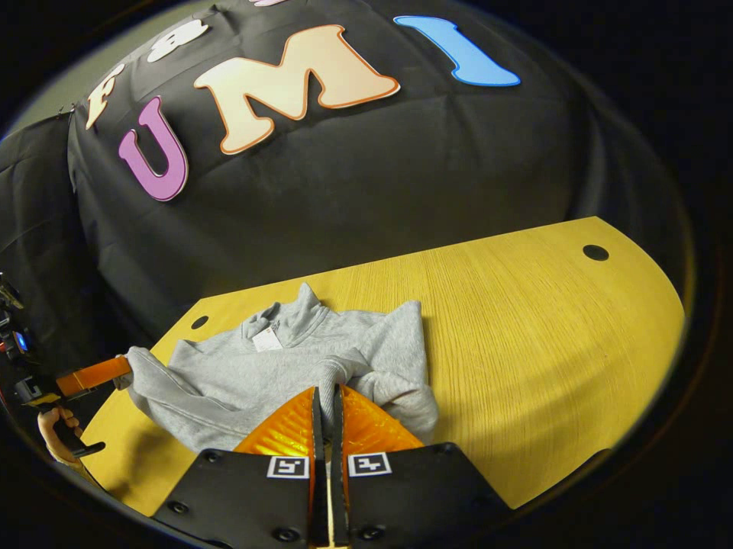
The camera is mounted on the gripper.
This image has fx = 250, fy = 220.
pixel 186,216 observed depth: 46.5 cm.
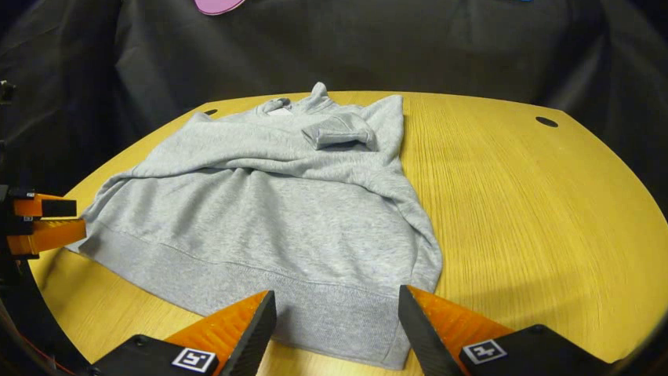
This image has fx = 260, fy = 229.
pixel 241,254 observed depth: 18.9 cm.
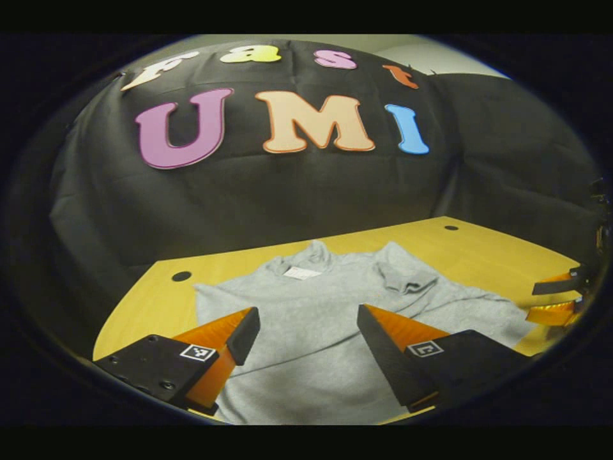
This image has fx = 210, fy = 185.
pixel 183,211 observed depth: 50.8 cm.
